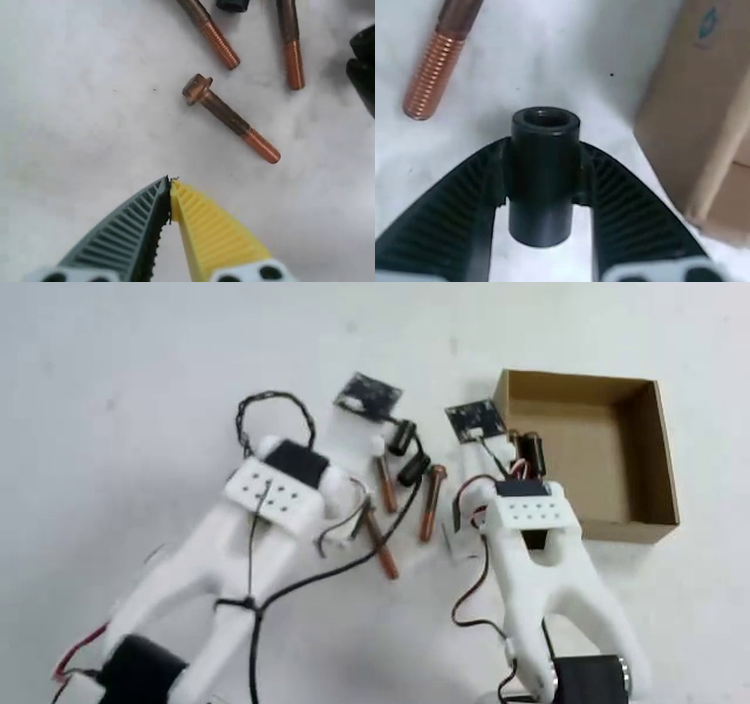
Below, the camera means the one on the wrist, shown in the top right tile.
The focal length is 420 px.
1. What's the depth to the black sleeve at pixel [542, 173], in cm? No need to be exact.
~11 cm
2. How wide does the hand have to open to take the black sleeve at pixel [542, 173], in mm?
~25 mm
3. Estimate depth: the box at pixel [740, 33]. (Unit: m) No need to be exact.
~0.09 m
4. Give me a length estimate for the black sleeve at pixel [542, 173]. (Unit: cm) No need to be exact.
~4 cm
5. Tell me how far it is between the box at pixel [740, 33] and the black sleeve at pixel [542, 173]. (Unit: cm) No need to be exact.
~6 cm
